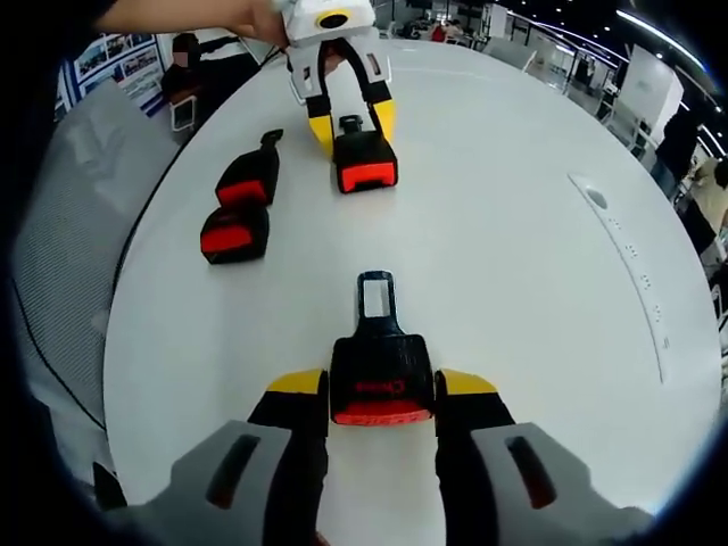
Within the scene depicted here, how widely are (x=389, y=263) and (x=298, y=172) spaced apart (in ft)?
0.460

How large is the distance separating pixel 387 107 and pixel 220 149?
25.1 cm

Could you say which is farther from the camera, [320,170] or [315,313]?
[320,170]

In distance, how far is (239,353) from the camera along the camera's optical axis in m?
0.132

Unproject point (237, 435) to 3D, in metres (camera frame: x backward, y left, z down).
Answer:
(-0.052, 0.041, 0.050)

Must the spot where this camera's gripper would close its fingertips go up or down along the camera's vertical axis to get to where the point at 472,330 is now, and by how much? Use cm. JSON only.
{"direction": "up", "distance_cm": 2.4}

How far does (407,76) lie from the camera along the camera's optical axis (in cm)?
39.5

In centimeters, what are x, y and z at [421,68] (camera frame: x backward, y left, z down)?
(-44.5, -12.8, -52.2)

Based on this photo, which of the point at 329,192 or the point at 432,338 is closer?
the point at 432,338

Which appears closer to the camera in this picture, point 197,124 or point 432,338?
point 432,338

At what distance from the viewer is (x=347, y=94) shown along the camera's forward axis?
335 mm

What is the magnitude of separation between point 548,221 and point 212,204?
13.78 inches

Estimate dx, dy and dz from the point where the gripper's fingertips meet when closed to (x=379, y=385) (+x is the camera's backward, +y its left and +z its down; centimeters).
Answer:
(2.1, 0.0, -0.9)

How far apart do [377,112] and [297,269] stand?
163 millimetres

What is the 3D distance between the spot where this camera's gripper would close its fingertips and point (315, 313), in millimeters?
58

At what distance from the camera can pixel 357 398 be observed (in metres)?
0.101

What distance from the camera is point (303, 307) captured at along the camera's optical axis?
150mm

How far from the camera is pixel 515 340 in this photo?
0.450 feet

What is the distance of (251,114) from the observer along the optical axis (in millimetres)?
332

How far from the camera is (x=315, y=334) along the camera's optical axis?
14.1cm

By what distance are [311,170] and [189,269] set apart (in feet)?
0.496

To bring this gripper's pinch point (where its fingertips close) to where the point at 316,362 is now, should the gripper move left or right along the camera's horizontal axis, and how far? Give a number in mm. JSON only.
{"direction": "left", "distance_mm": 36}

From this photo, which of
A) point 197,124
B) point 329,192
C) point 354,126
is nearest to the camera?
point 329,192

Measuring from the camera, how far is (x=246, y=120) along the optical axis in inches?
12.62

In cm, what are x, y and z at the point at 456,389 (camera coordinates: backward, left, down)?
(-8.4, -3.4, 4.7)

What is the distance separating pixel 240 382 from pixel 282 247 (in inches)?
4.05

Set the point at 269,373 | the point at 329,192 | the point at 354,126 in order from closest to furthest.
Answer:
the point at 269,373
the point at 329,192
the point at 354,126
